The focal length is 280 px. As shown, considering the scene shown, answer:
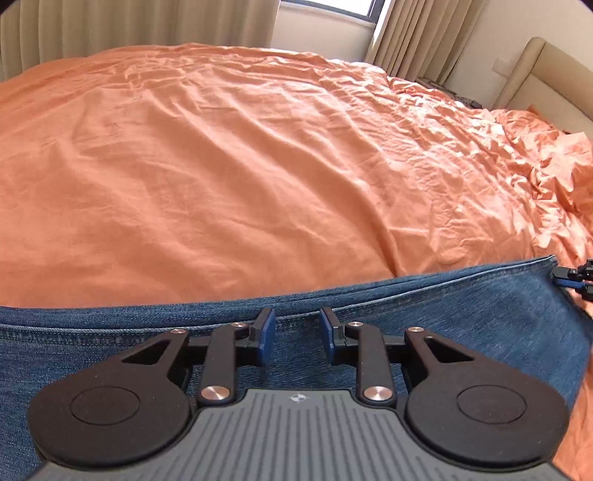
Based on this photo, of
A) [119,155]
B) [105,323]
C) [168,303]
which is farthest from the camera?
[119,155]

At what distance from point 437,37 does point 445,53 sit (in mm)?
151

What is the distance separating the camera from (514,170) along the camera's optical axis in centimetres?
50.7

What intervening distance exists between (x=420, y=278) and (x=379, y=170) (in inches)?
5.68

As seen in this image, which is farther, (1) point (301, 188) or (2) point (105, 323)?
(1) point (301, 188)

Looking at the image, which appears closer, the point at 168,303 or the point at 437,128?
the point at 168,303

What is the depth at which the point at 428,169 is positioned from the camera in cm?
34.4

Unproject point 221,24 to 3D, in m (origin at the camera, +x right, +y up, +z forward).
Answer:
(-0.318, 0.941, 0.860)

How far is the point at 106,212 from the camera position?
0.597ft

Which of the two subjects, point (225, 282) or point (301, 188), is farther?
point (301, 188)

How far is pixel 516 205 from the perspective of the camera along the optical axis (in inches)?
15.02

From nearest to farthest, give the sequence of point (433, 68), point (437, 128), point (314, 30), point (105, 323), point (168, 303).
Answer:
point (105, 323), point (168, 303), point (437, 128), point (314, 30), point (433, 68)

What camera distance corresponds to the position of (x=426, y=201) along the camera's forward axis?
294 mm

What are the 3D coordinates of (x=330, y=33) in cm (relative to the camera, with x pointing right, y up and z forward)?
(17.8, 110.2, 110.9)

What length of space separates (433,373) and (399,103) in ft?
2.013

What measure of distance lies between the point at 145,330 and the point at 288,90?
0.413 m

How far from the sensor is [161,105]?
0.978 ft

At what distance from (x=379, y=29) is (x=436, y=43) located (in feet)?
1.252

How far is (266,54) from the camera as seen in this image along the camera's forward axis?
0.542 m

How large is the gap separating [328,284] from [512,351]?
19.2cm

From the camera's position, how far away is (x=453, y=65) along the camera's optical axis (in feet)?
4.132

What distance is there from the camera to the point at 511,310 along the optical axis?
219mm

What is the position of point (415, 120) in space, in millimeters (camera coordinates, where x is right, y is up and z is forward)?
(238, 254, 477)
